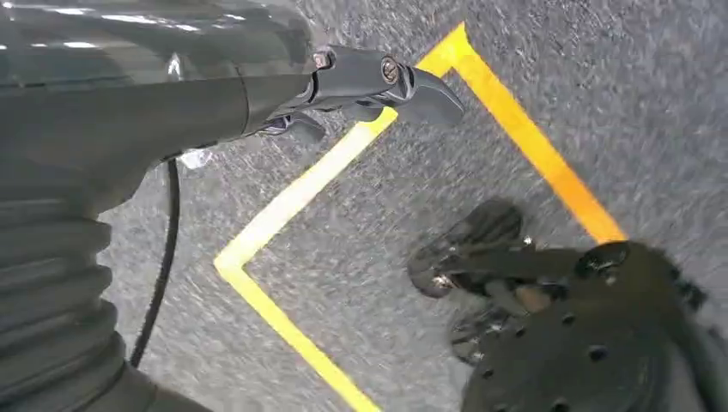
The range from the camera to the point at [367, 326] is 53.6 cm.
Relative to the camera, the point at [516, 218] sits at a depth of 48.8 cm.
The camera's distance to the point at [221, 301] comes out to 54.8 cm.
